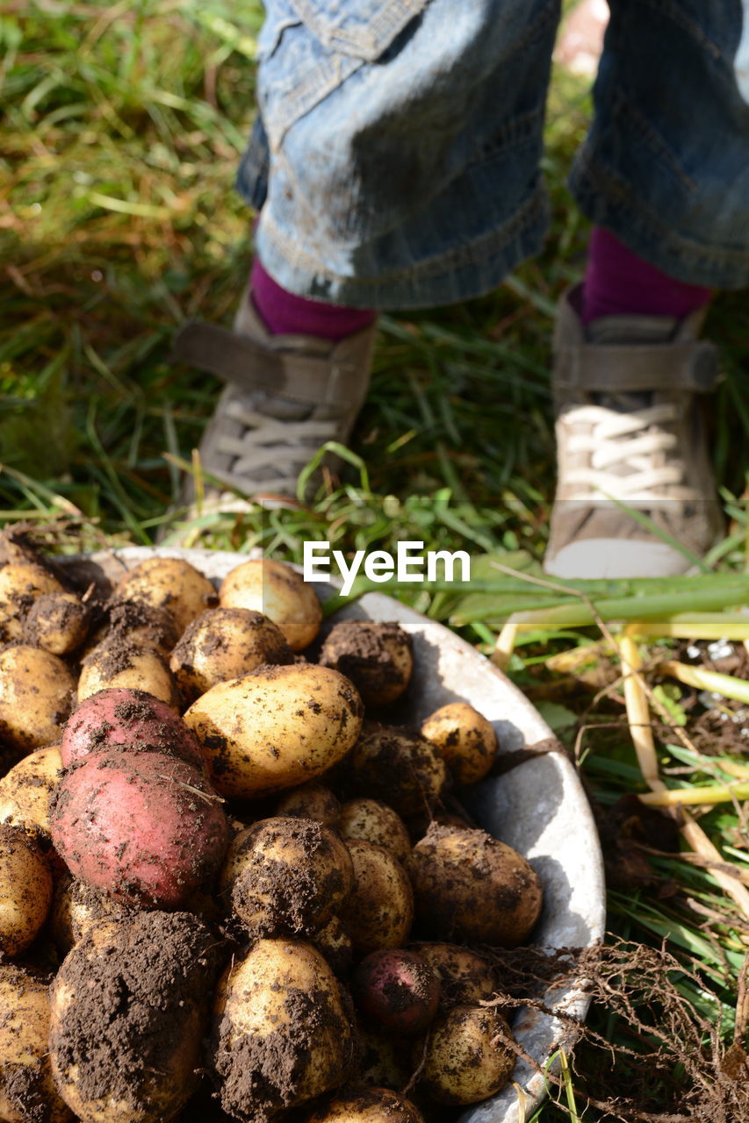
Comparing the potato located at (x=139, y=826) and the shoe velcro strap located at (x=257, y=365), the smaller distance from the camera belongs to the potato.
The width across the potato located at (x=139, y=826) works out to 2.7 inches.
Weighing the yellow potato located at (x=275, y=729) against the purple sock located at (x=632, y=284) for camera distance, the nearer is the yellow potato.
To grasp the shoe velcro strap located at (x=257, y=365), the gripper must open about 1.1 inches.
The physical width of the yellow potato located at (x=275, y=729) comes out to 2.0 inches.
